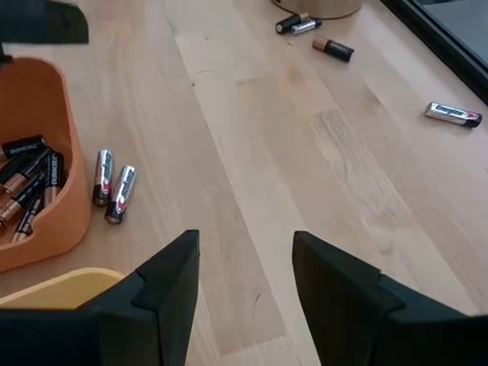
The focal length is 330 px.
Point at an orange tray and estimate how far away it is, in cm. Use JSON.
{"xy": [26, 106], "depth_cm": 27.2}
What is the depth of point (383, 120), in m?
0.34
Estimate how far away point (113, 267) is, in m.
0.24
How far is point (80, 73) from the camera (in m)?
0.35
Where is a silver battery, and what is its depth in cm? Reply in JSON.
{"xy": [101, 197], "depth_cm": 26.4}
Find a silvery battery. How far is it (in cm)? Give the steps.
Location: (449, 113)
Edge pixels: (426, 108), (480, 121)
Size in the image = √((480 − 426)² + (121 − 108)²) = 56 px
True size ≈ 5.3 cm
Distance from the camera = focal length × true size ÷ size in the image = 330 × 5.3 ÷ 56 = 31.2 cm
